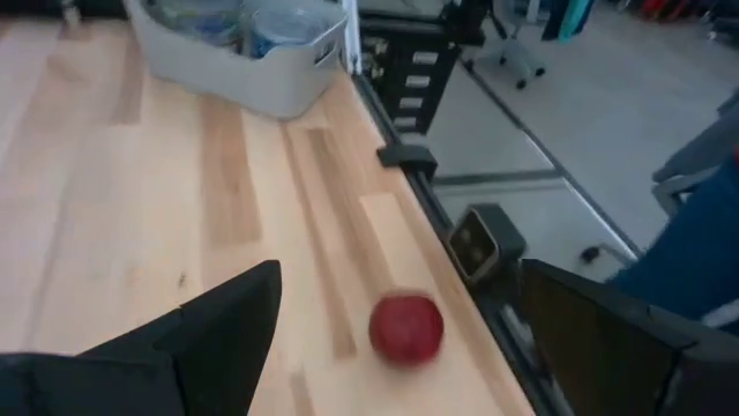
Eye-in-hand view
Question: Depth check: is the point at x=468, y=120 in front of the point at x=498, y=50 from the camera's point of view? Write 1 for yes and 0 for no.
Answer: 1

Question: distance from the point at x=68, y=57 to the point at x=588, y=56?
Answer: Approx. 384 centimetres.

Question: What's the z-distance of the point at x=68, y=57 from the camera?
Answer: Approx. 39 centimetres.

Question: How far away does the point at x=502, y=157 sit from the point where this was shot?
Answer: Approx. 193 centimetres.

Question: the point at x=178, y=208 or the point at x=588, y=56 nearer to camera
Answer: The point at x=178, y=208.

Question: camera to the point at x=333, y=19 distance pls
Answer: Approx. 41 centimetres.

